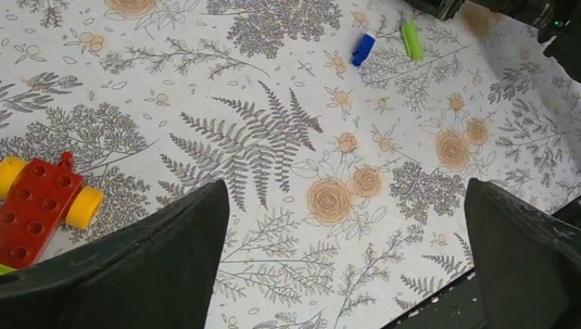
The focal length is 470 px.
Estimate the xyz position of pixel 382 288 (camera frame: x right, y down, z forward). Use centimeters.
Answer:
(8.0, 10.5, 39.9)

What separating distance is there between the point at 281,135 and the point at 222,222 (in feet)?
0.862

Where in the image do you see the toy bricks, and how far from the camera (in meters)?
(33,207), 0.312 meters

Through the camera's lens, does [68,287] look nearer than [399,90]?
Yes

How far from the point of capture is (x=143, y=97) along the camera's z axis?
378 millimetres

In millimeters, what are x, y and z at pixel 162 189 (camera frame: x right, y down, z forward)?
(-94, 18, 366)

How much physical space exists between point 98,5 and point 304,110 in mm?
185

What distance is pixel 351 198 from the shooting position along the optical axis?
16.15 inches

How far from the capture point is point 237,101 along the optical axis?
400 mm

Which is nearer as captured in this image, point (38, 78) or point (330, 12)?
point (38, 78)

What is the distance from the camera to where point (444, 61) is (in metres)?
0.481

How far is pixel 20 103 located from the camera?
35.2 cm

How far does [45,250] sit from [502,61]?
0.473m

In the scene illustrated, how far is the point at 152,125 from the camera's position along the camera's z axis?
37.5 cm

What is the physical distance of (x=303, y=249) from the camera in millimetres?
387

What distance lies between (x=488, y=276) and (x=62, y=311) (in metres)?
0.097

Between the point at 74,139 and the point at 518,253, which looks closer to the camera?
the point at 518,253

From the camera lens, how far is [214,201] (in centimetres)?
13.7
